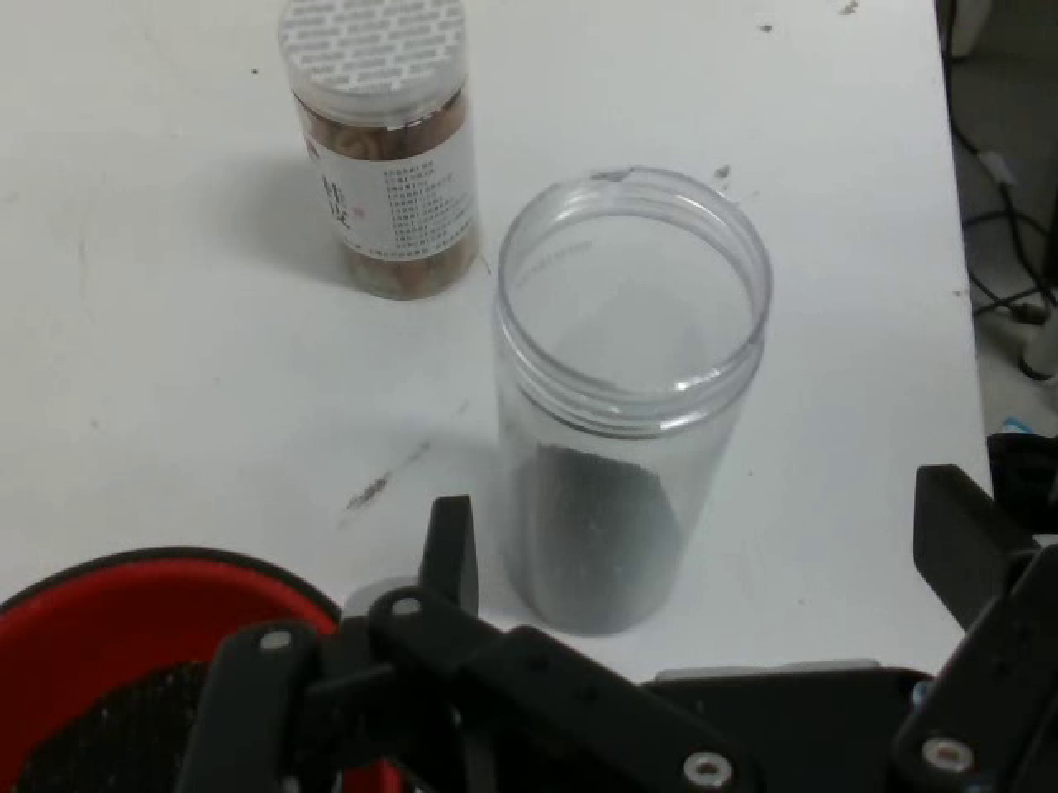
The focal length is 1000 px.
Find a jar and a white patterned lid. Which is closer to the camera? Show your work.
Jar: at (633, 293), depth ≈ 21.4 cm
White patterned lid: at (369, 61), depth ≈ 33.2 cm
Depths: 21.4 < 33.2
Answer: jar
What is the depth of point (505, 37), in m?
0.504
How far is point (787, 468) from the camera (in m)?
0.389
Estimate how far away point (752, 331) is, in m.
0.212
